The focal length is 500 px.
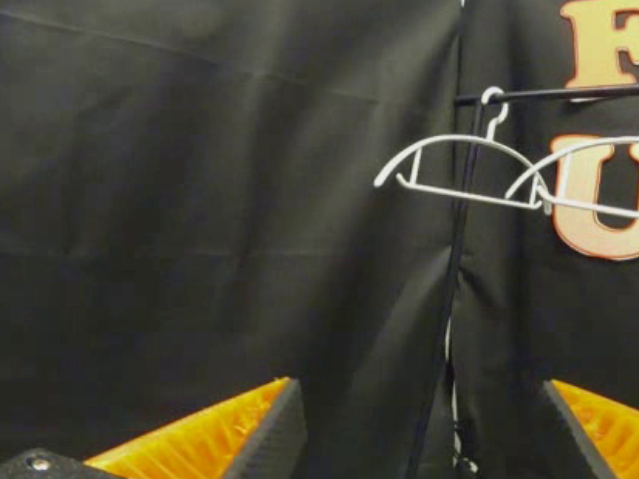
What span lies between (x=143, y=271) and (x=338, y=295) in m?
0.421

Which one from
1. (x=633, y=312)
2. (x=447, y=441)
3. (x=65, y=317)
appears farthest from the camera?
(x=447, y=441)

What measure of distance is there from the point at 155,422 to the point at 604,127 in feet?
3.754

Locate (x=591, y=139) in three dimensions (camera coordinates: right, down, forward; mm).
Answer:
(611, -243, 971)

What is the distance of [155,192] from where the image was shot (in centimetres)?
77.5

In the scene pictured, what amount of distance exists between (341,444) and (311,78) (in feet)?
2.991

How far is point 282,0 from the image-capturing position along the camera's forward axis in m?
0.873

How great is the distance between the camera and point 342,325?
1.049 m

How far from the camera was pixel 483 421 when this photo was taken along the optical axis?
124.0 cm

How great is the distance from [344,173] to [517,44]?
0.617 metres

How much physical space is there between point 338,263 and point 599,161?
63.5cm

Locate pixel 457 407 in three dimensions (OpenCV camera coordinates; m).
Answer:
(0.359, 0.556, 1.302)

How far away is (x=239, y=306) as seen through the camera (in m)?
0.890

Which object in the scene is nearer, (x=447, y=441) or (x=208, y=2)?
(x=208, y=2)

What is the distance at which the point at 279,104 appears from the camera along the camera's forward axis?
0.906m

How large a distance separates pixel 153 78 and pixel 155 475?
761mm

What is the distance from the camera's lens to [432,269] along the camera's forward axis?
1.228 m

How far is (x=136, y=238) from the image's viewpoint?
76.2 centimetres

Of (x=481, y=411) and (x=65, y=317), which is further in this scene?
(x=481, y=411)

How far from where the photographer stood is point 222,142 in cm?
84.1

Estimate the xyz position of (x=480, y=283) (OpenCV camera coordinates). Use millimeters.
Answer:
(410, 139, 1237)

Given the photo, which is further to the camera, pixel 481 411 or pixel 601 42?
pixel 481 411

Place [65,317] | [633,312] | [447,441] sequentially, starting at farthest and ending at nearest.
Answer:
1. [447,441]
2. [633,312]
3. [65,317]
